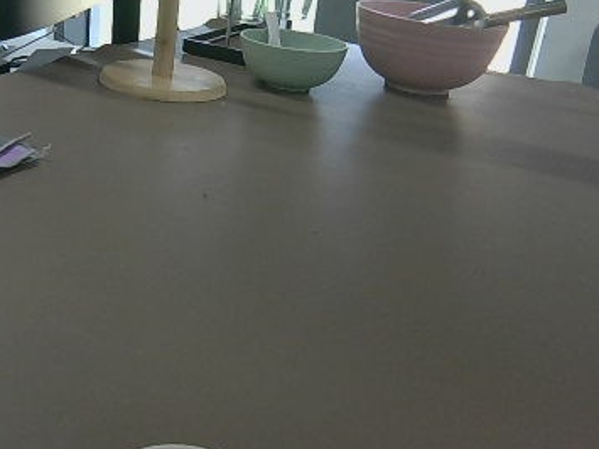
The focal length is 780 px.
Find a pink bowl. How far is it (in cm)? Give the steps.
Position in the image: (420, 58)
Endpoints: (358, 31), (486, 67)
Span in the image = √((486 − 358)² + (67 − 31)²) = 133 px
Physical span ≈ 16.5 cm
Depth = focal length × physical span / span in the image = 780 × 16.5 / 133 = 96.8 cm
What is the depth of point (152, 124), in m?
0.778
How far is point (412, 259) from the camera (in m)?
0.545
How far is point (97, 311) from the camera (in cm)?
43.7
